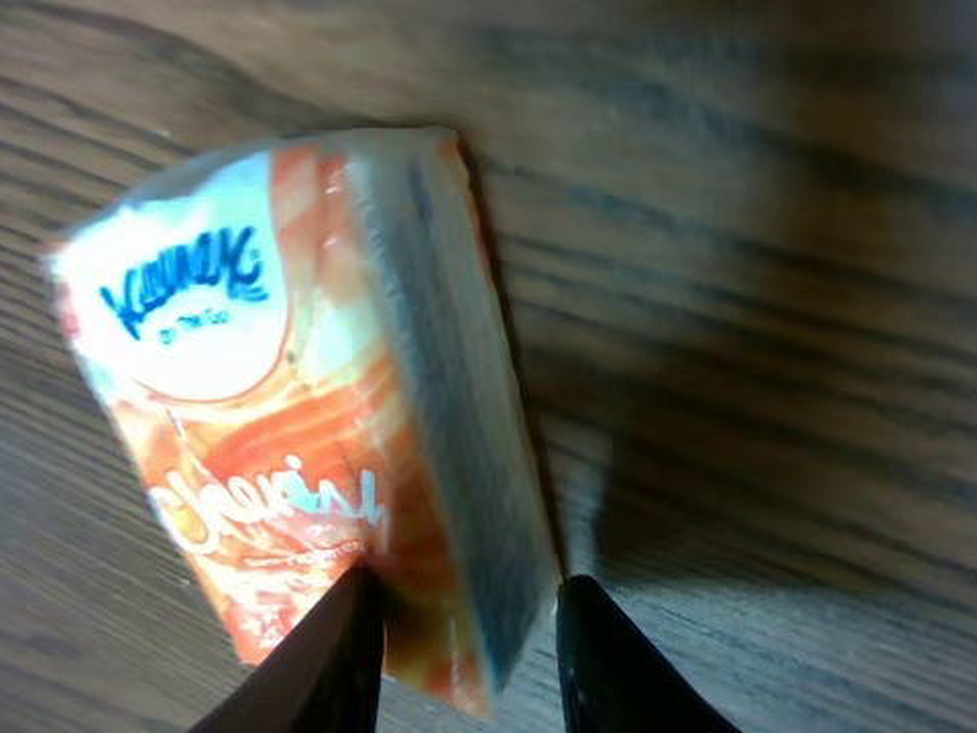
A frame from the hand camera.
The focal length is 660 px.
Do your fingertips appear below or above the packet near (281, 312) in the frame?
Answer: below
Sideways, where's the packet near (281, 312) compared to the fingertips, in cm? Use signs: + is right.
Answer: -2.1
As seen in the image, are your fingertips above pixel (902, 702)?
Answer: yes
